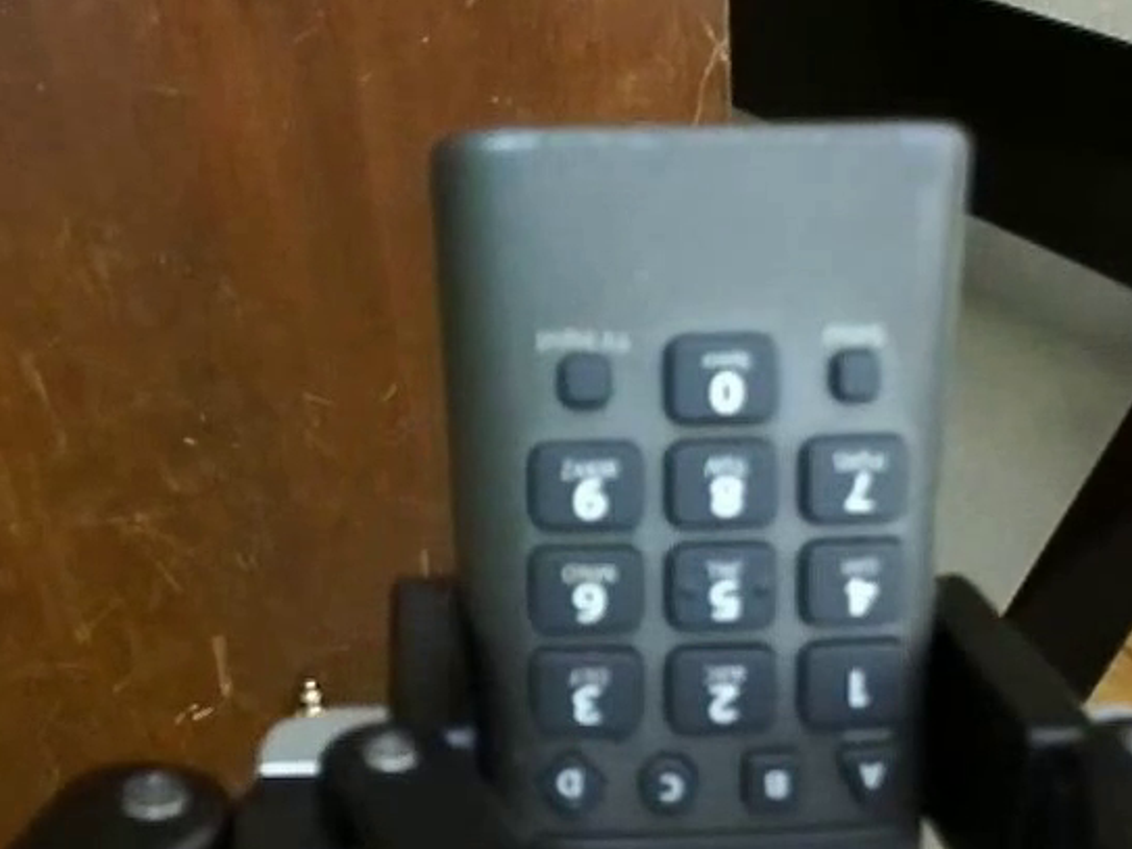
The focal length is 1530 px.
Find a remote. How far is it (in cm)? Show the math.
Position in the image: (709, 510)
Edge pixels: (459, 566), (930, 566)
Span in the image = 930 - 459 = 471 px
Physical span ≈ 4.5 cm
Distance from the camera = focal length · physical span / span in the image = 1530 · 4.5 / 471 = 14.6 cm
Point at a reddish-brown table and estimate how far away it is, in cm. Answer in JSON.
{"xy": [5, 303], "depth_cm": 45.8}
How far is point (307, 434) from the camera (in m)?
0.54
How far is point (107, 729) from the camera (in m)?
0.55
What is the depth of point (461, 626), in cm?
15.0
